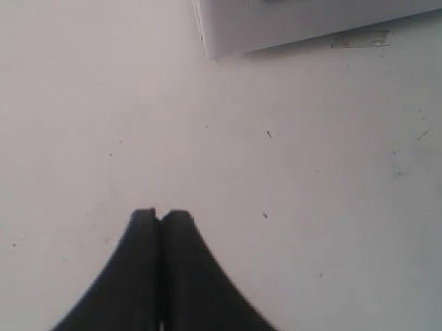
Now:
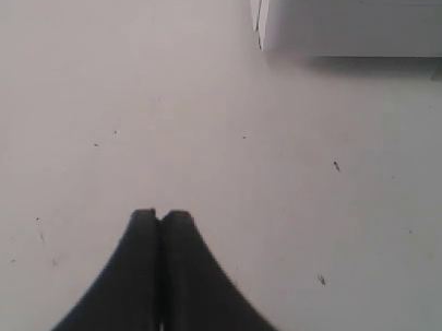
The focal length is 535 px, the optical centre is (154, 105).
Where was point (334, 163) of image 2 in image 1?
[267, 132]
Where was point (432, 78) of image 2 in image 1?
[331, 46]
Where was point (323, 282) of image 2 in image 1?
[266, 218]
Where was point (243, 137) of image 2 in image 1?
[206, 127]
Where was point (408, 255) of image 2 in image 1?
[315, 188]
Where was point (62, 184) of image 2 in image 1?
[96, 190]
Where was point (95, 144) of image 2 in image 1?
[110, 156]
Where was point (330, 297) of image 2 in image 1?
[270, 227]
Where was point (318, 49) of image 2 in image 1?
[245, 50]
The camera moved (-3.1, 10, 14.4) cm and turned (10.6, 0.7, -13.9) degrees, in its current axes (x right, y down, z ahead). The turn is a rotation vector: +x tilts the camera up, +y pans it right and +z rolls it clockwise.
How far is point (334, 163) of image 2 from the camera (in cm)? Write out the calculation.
In image 1: (267, 132)
Lens distortion: small
With the camera's turn undone = (267, 132) rotated by (-10.6, -0.7, 13.9) degrees = (241, 259)
Shift in y = 259 - 163 = 96 px
Pixels from centre = 259 - 105 = 154 px
Depth = (focal length * move down - pixels from centre * move ahead) / shift = (535 * 10 - 154 * 14.4) / 96 = (5350 - 2217.6) / 96 = 3132.4 / 96 = 32.6 cm
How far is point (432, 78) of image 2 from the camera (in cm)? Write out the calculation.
In image 1: (331, 46)
Lens distortion: small
With the camera's turn undone = (331, 46) rotated by (-10.6, -0.7, 13.9) degrees = (322, 188)
Shift in x = 322 - 432 = -110 px
Pixels from centre = 322 - 154 = 168 px
Depth = (focal length * move right - pixels from centre * move ahead) / shift = (535 * (-3.1) - 168 * 14.4) / (-110) = (-1658.5 - 2419.2) / (-110) = -4077.7 / (-110) = 37.1 cm
